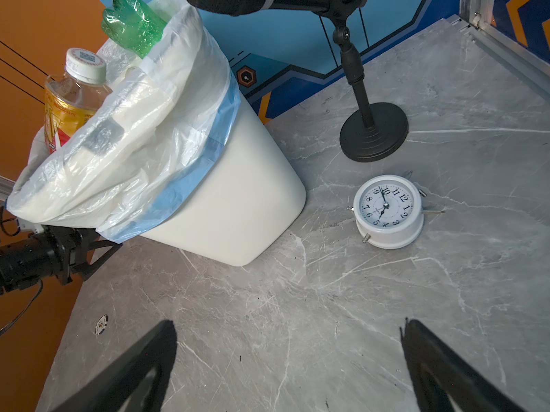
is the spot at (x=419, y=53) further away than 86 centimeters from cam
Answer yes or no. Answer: No.
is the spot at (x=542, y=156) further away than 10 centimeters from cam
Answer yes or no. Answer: Yes.
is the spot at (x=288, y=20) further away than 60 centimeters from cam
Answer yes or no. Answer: No.
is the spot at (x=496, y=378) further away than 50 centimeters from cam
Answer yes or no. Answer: No.
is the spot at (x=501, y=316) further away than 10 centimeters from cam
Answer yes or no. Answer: Yes.
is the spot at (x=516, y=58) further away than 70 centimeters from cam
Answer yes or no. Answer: No.
